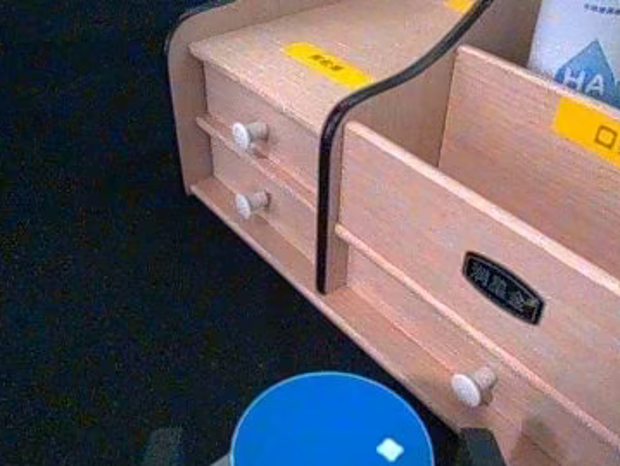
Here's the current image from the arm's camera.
Question: how far is it point (192, 258) to point (254, 23)
In centimetres, please. Roughly is fine. Digits only.
Answer: 12

Question: how far is it point (379, 42) to point (499, 26)
In centimetres, please. Roughly is fine. Digits only.
Answer: 6

Question: how far is it point (448, 152) to point (52, 187)
In centimetres, please. Roughly is fine. Digits only.
Answer: 21

Question: i need the depth for point (52, 187)
In centimetres, please. Roughly is fine. Digits only.
Answer: 37

Question: From this vantage point, how far off is point (441, 188)? In centimetres, please. Roughly is fine. Digits only.
Answer: 22

Question: I want the one farther from the camera, point (254, 23) or point (499, 26).
Answer: point (254, 23)

Question: Need depth of point (192, 258) from the camera. In centimetres, please. Roughly is fine. Digits only.
Answer: 32

